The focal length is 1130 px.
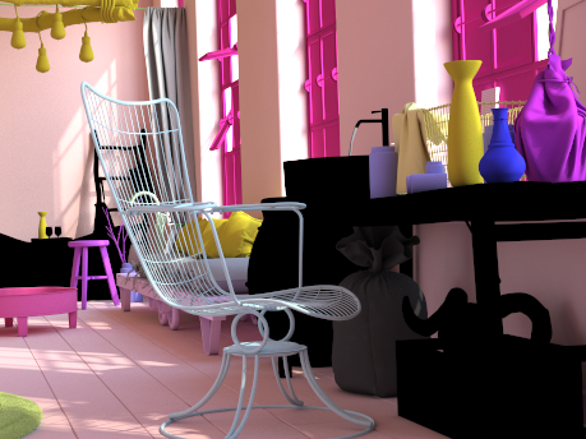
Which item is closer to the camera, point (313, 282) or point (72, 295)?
point (313, 282)

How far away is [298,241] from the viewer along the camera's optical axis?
5.46 metres

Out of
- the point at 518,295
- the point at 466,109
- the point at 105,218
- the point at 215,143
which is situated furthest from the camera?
the point at 105,218

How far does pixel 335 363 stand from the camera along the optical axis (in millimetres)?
4752

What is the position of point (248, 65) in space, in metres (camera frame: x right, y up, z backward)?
(-0.33, 1.13, -8.33)

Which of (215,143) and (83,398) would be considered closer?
(83,398)

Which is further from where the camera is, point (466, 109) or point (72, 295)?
point (72, 295)

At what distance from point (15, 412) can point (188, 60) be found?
6731 mm

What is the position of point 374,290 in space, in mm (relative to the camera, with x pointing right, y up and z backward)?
(331, -289, -4667)

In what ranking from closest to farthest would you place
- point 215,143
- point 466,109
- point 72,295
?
point 466,109 → point 72,295 → point 215,143

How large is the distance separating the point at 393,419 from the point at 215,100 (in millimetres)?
6359

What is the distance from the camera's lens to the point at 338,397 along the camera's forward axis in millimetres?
4639

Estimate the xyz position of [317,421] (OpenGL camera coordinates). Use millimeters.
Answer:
(85, -726, -4087)

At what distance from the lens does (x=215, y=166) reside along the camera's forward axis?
399 inches

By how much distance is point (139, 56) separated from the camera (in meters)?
12.2

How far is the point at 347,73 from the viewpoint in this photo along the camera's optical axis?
20.5 ft

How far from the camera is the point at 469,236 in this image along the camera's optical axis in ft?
15.9

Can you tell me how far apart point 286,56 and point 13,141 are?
510 cm

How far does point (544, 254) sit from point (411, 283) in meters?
0.67

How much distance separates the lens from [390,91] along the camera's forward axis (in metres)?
5.67

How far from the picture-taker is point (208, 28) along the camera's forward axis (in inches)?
398

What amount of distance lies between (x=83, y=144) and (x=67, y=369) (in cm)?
660

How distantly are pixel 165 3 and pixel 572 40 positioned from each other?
8.37 m
